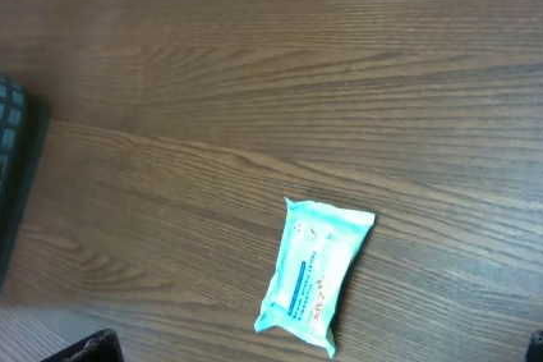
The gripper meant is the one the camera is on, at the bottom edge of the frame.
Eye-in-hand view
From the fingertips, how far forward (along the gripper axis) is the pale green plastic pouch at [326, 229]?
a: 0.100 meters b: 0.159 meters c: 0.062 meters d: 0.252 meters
d
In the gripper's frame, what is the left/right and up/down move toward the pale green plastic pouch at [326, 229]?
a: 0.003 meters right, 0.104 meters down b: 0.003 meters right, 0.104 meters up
a
